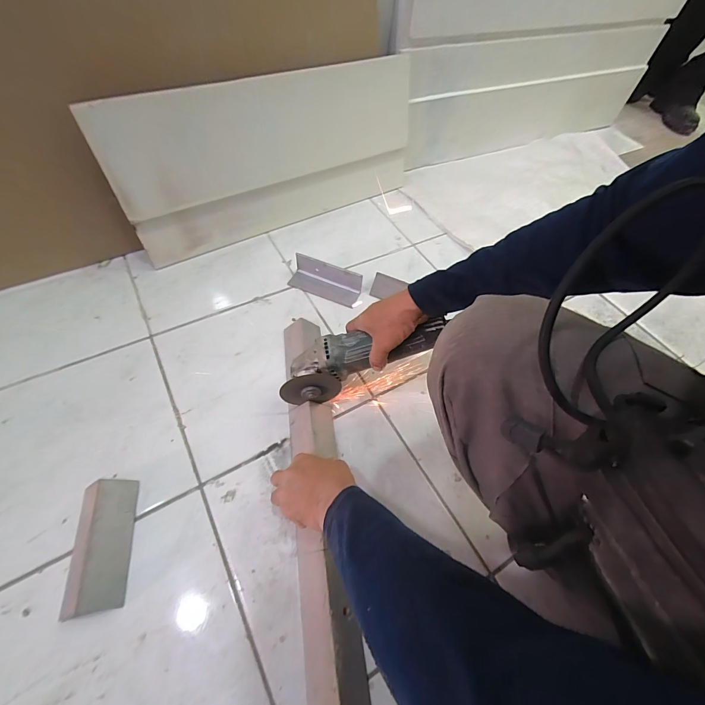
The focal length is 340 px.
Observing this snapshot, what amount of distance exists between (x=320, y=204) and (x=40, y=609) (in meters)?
0.852

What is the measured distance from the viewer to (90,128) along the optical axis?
1.820ft

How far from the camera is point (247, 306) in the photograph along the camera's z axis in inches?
27.08

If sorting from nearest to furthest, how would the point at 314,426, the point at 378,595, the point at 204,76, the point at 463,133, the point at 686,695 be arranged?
the point at 686,695, the point at 378,595, the point at 314,426, the point at 204,76, the point at 463,133

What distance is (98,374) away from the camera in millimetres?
584

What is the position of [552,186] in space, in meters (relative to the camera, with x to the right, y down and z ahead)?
(0.528, -0.439, 0.903)

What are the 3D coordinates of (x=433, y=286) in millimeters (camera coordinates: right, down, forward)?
(100, -81, 420)

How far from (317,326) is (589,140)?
1072 millimetres

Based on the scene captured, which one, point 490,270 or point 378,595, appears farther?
point 490,270

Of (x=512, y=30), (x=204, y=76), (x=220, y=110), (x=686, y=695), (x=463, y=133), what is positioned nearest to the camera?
(x=686, y=695)

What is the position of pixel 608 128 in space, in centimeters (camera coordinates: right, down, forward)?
(86.3, -75.7, 115.3)

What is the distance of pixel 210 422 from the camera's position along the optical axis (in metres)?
0.552

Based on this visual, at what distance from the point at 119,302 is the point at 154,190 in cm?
22.6

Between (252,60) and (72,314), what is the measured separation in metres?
0.634

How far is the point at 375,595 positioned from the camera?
0.212m

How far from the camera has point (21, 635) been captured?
0.397 meters

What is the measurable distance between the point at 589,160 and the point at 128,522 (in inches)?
53.61

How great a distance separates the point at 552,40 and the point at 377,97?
499mm

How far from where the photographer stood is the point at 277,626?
41.8 centimetres

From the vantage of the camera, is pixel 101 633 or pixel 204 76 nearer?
pixel 101 633

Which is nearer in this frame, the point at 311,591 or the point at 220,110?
the point at 311,591

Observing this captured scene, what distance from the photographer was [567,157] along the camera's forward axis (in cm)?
97.8

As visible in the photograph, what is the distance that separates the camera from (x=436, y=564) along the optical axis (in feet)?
0.753
